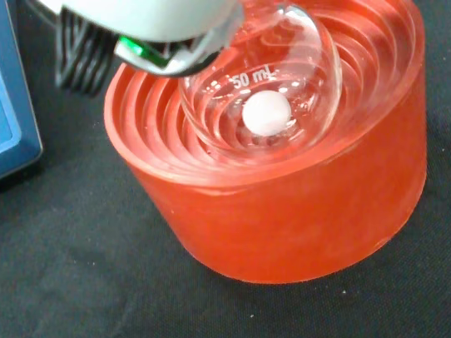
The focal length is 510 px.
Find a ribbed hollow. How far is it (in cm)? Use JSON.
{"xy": [301, 191], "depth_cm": 12.3}
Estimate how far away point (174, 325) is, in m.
0.159
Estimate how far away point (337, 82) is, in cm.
14.3
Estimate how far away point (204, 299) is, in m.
0.161
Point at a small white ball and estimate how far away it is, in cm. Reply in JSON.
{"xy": [265, 111], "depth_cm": 14.2}
